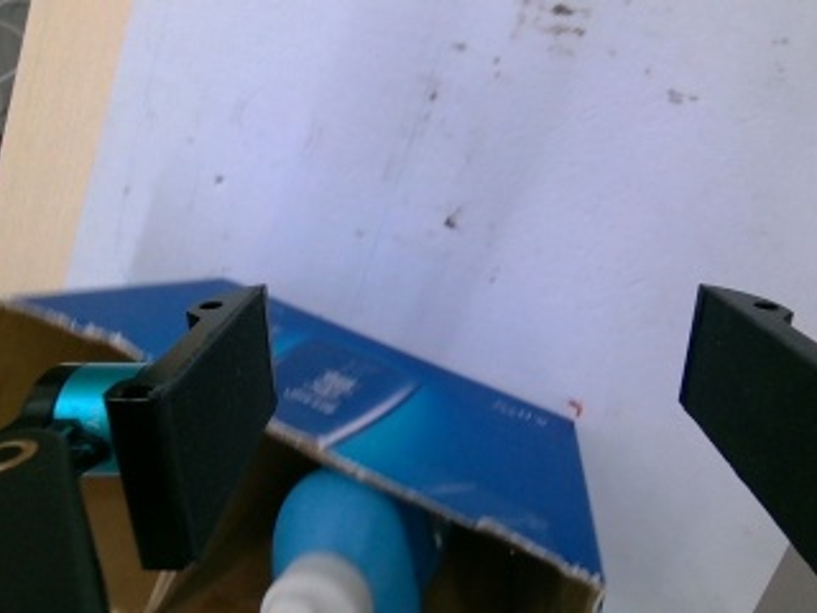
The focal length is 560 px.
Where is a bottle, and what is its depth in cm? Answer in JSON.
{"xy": [345, 537], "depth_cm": 18.4}
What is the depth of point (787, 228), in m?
0.31
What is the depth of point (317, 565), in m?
0.17
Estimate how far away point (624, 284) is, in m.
0.33
